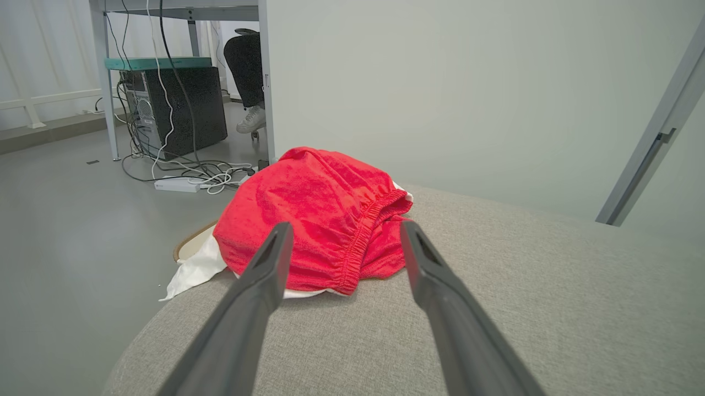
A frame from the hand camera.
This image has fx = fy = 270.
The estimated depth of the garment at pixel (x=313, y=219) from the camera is 26.9cm.
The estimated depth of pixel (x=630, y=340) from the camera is 23.0cm.
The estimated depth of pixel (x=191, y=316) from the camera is 25.0cm.
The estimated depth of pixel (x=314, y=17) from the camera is 71.2cm.
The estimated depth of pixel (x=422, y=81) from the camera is 69.8cm.
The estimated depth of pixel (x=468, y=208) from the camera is 44.0cm.
